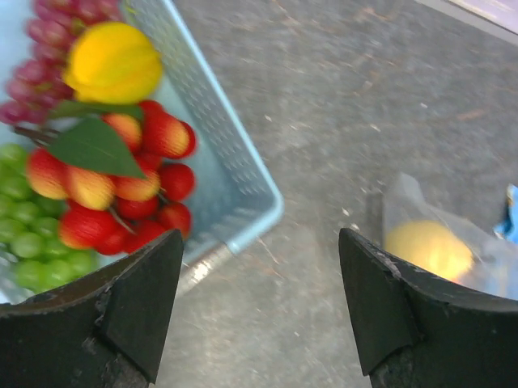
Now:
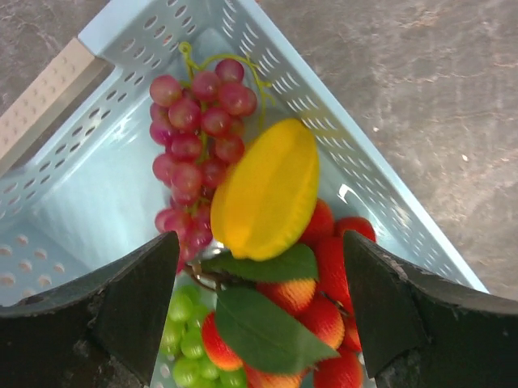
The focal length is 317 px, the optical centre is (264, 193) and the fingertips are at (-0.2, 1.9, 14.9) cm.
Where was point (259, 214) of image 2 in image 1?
[107, 62]
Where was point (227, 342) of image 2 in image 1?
[56, 154]
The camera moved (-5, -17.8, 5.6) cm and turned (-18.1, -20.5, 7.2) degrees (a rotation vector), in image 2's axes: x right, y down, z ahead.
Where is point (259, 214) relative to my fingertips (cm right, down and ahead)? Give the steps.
Same point in image 1: (107, 62)
Lens distortion: small
With the camera's turn undone = (107, 62) rotated by (18.1, 20.5, -7.2) degrees = (194, -34)
Disparity in y = -34 − 214 = -248 px
Pixels from centre = -34 − 193 = -227 px
Depth = (focal length × move down − pixels from centre × move ahead) ÷ disparity = (317 × (-17.8) − (-227) × 5.6) ÷ (-248) = (-5642.6 − (-1271.2)) ÷ (-248) = -4371.4 ÷ (-248) = 17.6 cm
Right of the camera = (x − centre x) × depth ÷ focal length = (259 − 264) × 17.6 ÷ 317 = -0.3 cm
Down from the camera = (y − centre y) × depth ÷ focal length = (214 − 193) × 17.6 ÷ 317 = 1.2 cm
From the fingertips = (right, down, depth) − fingertips = (-0.3, 1.2, 17.6) − (-0.2, 1.9, 14.9) = (-0.1, -0.7, 2.7) cm
Between the fingers? no
